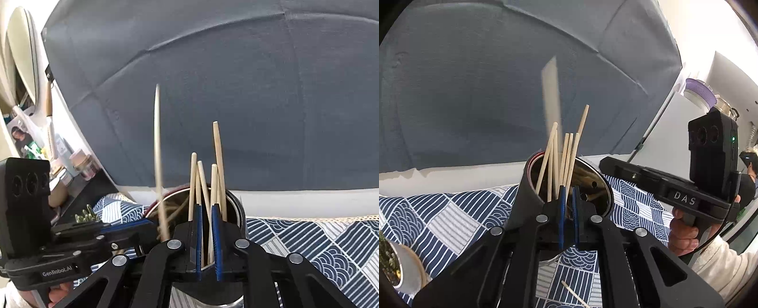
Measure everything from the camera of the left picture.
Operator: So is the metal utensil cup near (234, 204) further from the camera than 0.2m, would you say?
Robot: No.
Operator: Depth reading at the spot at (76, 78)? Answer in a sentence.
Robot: It's roughly 0.355m from the lens.
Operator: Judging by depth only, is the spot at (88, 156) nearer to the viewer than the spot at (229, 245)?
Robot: No.
